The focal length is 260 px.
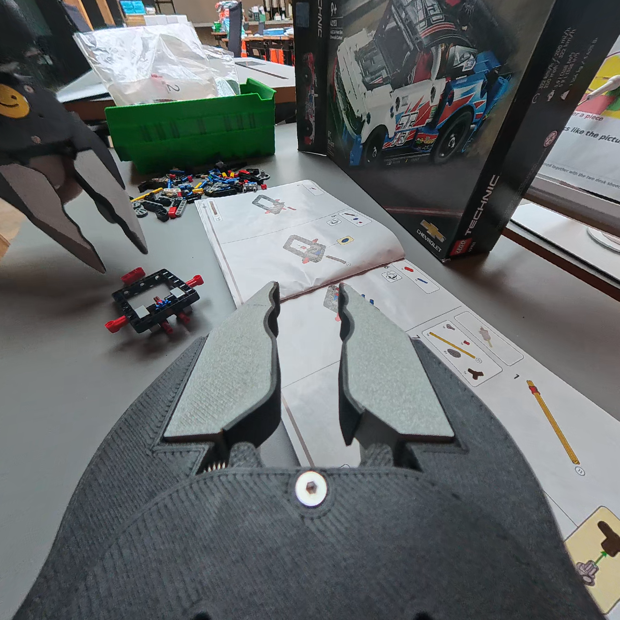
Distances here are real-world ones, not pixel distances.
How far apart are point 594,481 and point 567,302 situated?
0.547ft

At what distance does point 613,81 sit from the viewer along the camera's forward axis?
0.224m

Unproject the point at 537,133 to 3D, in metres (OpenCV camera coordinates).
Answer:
(0.182, -0.141, 0.208)

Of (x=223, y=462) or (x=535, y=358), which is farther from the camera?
(x=535, y=358)

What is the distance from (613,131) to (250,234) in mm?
363

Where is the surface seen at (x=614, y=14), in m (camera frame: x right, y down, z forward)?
(0.193, -0.187, 0.165)

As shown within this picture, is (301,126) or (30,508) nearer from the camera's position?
(30,508)

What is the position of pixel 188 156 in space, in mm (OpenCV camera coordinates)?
(-230, -290, 491)

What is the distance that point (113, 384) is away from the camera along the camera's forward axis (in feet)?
0.659

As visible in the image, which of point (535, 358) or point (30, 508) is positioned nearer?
point (30, 508)

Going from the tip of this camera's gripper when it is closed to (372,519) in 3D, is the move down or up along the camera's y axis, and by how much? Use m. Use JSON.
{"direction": "down", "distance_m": 0.051}

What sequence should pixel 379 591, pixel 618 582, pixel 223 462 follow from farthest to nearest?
pixel 618 582, pixel 223 462, pixel 379 591

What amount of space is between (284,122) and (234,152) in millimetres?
310

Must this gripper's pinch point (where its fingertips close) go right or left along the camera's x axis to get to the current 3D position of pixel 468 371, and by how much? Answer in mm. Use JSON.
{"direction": "right", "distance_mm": 120}

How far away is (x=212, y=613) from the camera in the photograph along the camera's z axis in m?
0.037

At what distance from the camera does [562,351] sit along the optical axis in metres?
0.212

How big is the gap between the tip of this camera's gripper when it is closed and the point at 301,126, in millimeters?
515

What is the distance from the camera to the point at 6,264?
0.310 m

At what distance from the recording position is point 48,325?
244 mm

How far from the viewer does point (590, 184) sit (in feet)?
0.769

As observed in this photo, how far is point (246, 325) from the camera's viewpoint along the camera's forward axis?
0.327ft

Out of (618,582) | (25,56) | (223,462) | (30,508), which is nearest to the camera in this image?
(223,462)

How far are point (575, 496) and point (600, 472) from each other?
0.025 m

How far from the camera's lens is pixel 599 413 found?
0.569 feet

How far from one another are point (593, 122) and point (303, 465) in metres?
0.381

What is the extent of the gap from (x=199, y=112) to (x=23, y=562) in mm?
568

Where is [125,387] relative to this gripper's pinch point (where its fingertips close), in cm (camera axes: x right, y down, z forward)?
(-14.1, 7.3, 4.7)
